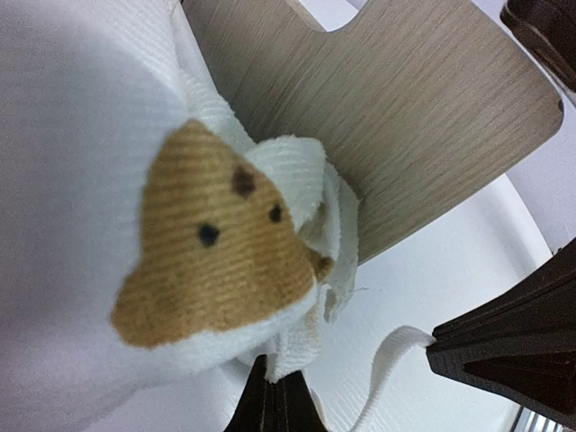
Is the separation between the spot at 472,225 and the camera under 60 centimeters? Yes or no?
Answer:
Yes.
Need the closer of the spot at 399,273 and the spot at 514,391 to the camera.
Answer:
spot at 514,391
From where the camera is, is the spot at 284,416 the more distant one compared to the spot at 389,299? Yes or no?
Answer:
No.
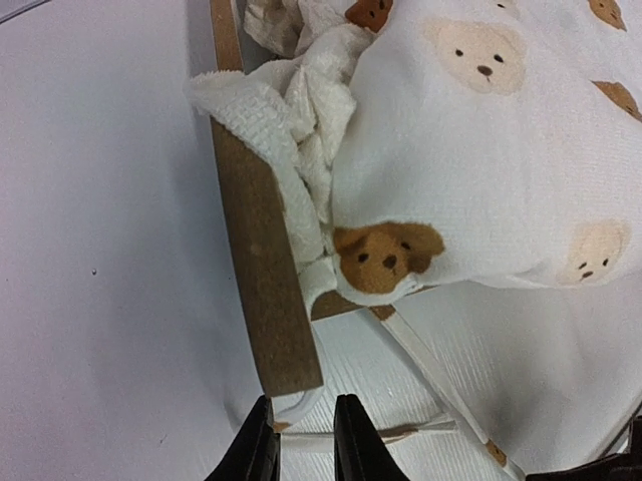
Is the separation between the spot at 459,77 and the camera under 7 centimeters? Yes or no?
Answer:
No.
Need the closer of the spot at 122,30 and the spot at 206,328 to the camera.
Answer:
spot at 206,328
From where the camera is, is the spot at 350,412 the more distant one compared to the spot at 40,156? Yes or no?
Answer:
No.
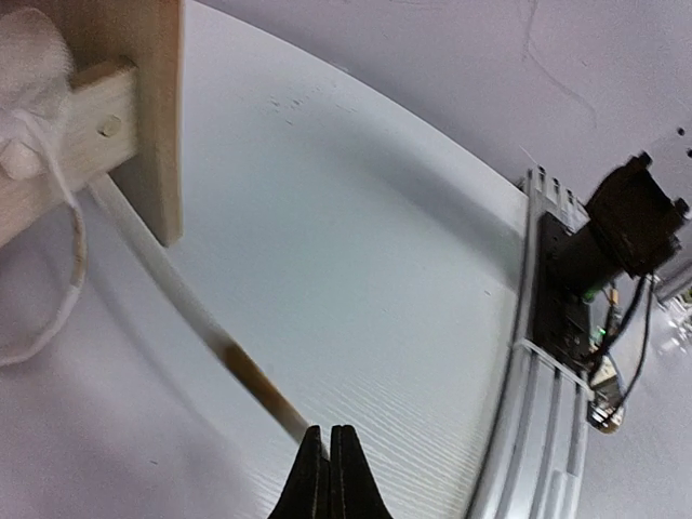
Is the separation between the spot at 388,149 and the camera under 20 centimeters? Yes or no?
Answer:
No.
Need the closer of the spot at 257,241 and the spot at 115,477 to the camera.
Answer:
spot at 115,477
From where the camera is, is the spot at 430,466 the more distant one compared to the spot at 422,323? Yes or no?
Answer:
No.
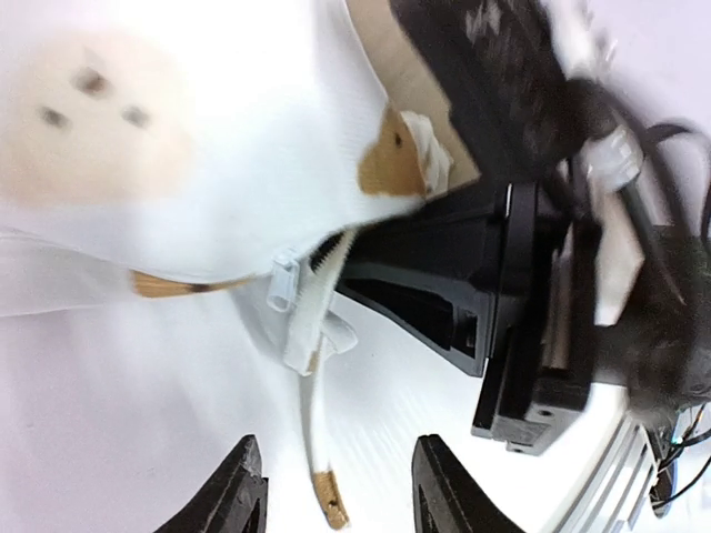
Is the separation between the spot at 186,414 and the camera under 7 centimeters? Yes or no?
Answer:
No.
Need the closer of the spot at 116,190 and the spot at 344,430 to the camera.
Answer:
spot at 116,190
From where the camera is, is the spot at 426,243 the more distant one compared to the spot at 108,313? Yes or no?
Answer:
No.
